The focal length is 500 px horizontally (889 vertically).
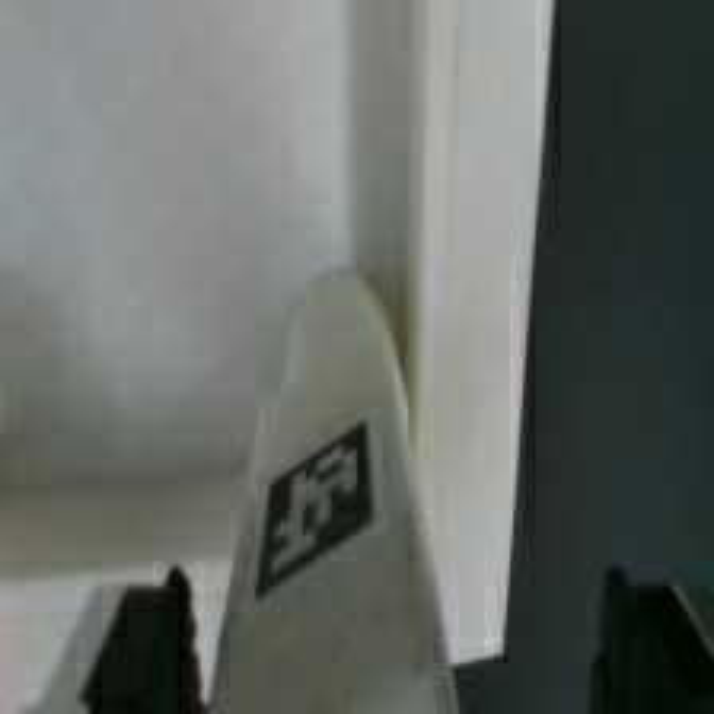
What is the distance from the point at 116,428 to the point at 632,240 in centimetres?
16.0

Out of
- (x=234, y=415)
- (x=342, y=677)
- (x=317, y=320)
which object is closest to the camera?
(x=342, y=677)

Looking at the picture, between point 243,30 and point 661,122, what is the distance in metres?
0.120

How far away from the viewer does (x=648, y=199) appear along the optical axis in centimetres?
15.3

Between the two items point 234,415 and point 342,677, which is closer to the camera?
point 342,677

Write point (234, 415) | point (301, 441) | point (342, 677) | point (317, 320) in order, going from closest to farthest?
point (342, 677) → point (301, 441) → point (317, 320) → point (234, 415)

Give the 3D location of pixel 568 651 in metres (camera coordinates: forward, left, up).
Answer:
(0.190, -0.078, -0.064)

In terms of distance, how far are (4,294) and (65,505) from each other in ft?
0.121

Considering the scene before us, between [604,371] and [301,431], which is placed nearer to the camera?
[301,431]

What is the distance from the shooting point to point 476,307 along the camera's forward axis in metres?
0.124

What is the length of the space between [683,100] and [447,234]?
0.272 feet

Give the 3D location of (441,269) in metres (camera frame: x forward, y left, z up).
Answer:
(0.121, -0.019, 0.011)

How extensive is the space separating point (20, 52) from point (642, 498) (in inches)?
8.06

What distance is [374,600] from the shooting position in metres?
0.076

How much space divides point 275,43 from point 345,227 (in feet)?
0.109

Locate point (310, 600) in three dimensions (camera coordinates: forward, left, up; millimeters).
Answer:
(80, 8, -22)

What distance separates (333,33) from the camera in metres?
0.132

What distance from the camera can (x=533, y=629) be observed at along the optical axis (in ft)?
0.612

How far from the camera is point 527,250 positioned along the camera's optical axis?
12.2 centimetres

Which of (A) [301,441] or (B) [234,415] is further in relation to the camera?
(B) [234,415]

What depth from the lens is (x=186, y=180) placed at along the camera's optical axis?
138 mm

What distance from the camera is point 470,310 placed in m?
0.124

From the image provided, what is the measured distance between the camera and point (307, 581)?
8.2 centimetres
